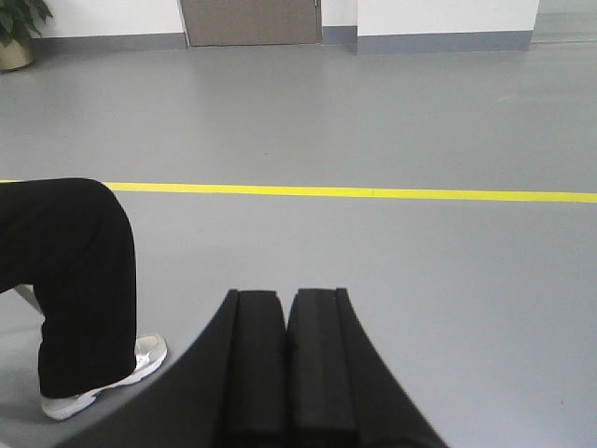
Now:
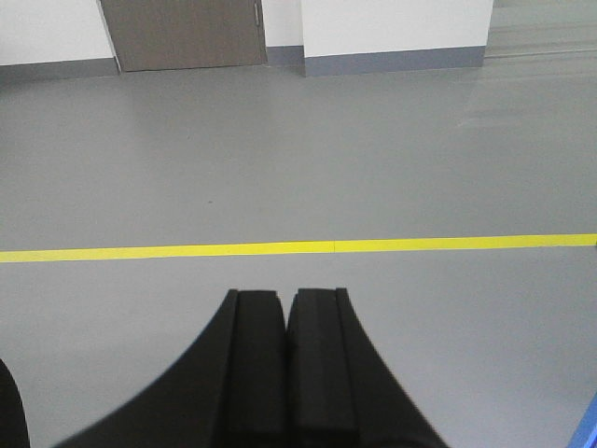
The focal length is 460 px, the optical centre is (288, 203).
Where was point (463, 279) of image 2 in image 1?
[485, 222]
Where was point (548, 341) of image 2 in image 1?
[554, 271]
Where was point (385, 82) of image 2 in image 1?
[433, 61]
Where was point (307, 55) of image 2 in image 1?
[360, 34]
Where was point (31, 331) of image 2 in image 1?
hidden
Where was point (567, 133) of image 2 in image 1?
out of view
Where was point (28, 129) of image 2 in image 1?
[109, 90]
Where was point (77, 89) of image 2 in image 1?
[151, 59]
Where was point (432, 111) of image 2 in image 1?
[475, 88]
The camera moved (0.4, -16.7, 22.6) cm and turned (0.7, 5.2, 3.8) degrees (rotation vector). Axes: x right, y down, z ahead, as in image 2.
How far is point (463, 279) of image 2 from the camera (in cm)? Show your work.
In image 1: (485, 222)
Lens distortion: small
Without the rotation = (485, 222) rotated by (-0.7, -5.2, -3.8) degrees = (438, 216)
Disparity in y = 216 - 279 = -63 px
Pixels from centre = 216 - 203 = 13 px
Depth = (focal length * move down - pixels from centre * move ahead) / disparity = (460 * (-16.7) - 13 * 22.6) / (-63) = (-7682 - 293.8) / (-63) = -7975.8 / (-63) = 126.6 cm
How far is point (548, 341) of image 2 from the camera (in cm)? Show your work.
In image 1: (554, 271)
Lens distortion: small
Without the rotation = (554, 271) rotated by (-0.7, -5.2, -3.8) degrees = (505, 258)
Disparity in y = 258 - 341 = -83 px
Pixels from centre = 258 - 203 = 55 px
Depth = (focal length * move down - pixels from centre * move ahead) / disparity = (460 * (-16.7) - 55 * 22.6) / (-83) = (-7682 - 1243) / (-83) = -8925 / (-83) = 107.5 cm
